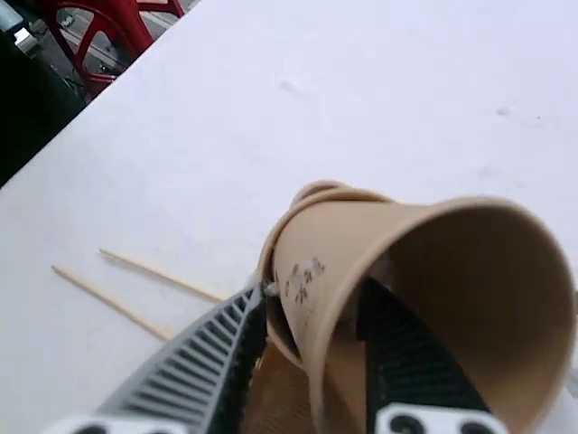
* **the spot at pixel (554, 202) observed depth:** 32.4 centimeters
* **3D dist the spot at pixel (184, 163) to the spot at pixel (435, 65):** 23.1 centimeters
* **camera depth of the spot at pixel (435, 65):** 35.7 centimeters
* **range to the spot at pixel (251, 218):** 32.9 centimeters
* **depth of the spot at pixel (59, 373):** 30.7 centimeters
* **sensor-to-spot at pixel (184, 163) distance:** 34.6 centimeters
* **depth at the spot at pixel (13, 199):** 35.2 centimeters
* **the spot at pixel (128, 339) camera distance:** 30.9 centimeters
